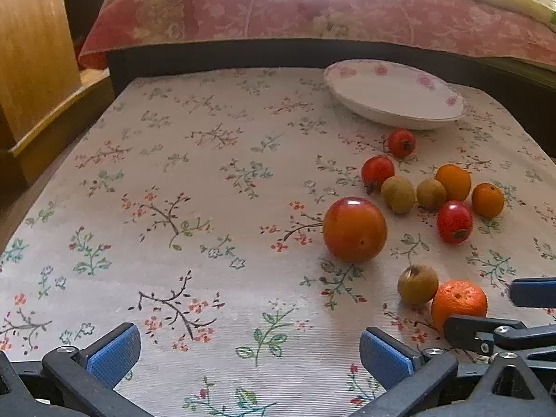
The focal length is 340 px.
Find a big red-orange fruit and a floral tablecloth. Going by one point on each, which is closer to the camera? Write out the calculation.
Big red-orange fruit: pixel (354, 229), depth ≈ 20.3 cm
Floral tablecloth: pixel (162, 216), depth ≈ 25.7 cm
Depths: 20.3 < 25.7
Closer to the camera: big red-orange fruit
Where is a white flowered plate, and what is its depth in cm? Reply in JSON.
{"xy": [393, 95], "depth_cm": 38.8}
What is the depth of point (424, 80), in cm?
38.9
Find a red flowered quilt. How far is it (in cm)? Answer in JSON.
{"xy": [299, 10], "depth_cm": 39.7}
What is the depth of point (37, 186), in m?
0.76
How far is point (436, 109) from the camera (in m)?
0.36
